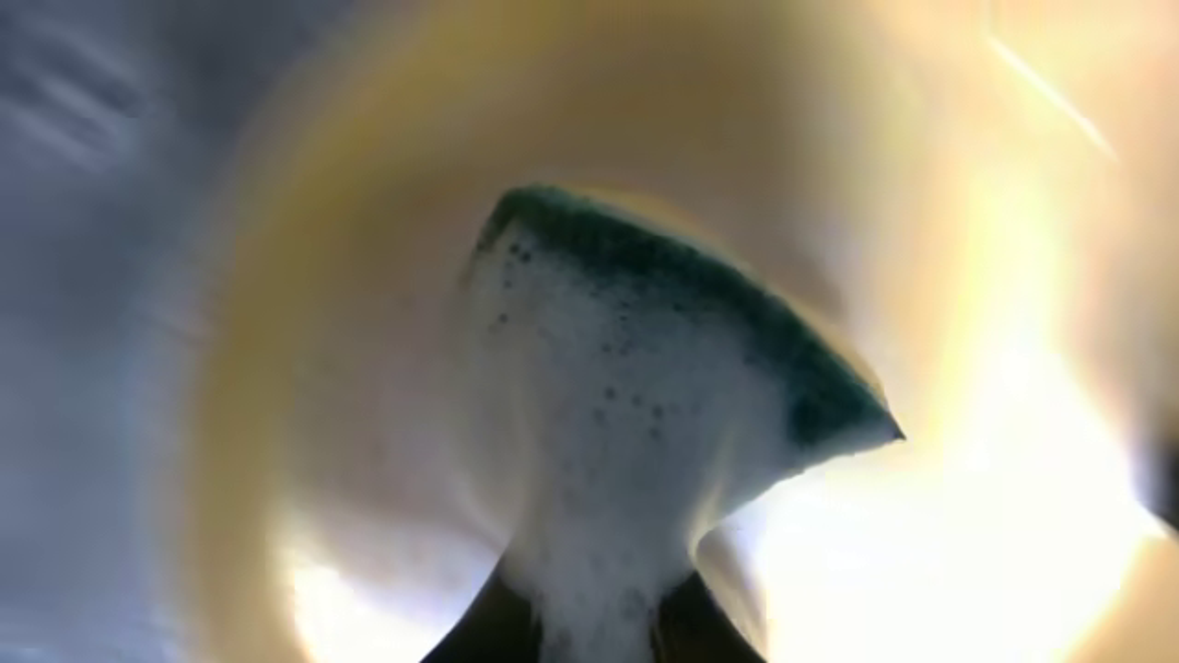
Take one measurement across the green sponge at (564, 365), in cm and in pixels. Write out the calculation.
Physical size ≈ 5.5 cm
Opposite edges: (470, 260), (711, 529)
Apparent size = √((711 - 470)² + (529 - 260)²) = 361 px
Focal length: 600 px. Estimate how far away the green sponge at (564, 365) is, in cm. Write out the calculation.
Distance from the camera = focal length × physical size / apparent size = 600 × 5.5 / 361 = 9.1 cm
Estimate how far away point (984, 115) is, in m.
0.105
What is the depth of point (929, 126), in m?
0.104
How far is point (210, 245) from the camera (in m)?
0.096
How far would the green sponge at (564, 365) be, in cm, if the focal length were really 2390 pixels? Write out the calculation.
Distance from the camera = focal length × physical size / apparent size = 2390 × 5.5 / 361 = 36.4 cm
